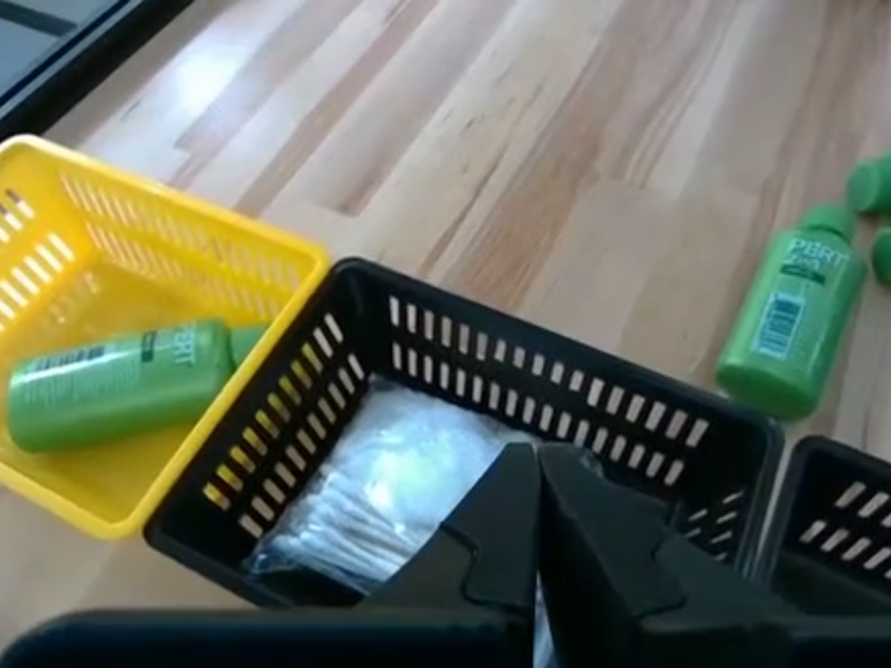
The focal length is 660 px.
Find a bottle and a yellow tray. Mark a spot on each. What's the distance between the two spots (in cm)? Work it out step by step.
Bottle: pixel (782, 347), depth ≈ 24.0 cm
Yellow tray: pixel (57, 255), depth ≈ 28.1 cm
Offset across the image ≈ 29.4 cm
Depth offset = 28.1 - 24.0 = 4.1 cm
Straight-line distance = √(offset across the image² + depth offset²) = √(29.4² + 4.1²) = 29.7 cm
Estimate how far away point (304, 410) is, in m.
0.226
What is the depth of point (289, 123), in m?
0.344
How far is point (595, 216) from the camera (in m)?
0.308
